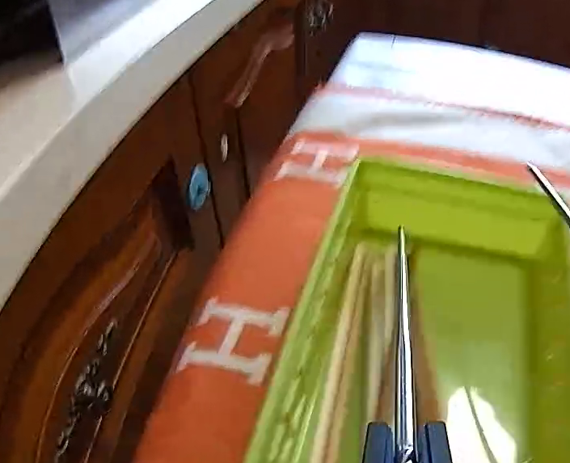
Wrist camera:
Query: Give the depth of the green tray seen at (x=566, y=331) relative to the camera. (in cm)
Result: Somewhere near 18.6 centimetres.
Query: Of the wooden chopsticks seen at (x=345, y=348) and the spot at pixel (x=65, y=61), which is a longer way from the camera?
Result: The spot at pixel (x=65, y=61) is the more distant one.
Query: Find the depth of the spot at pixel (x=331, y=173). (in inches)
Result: Its depth is about 13.0 inches.
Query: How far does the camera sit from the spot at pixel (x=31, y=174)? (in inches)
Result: Depth: 8.2 inches.
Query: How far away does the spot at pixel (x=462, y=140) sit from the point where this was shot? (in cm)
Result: About 35.6 centimetres.
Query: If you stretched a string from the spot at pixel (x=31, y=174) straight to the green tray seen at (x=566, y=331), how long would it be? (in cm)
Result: 24.9 centimetres or so.
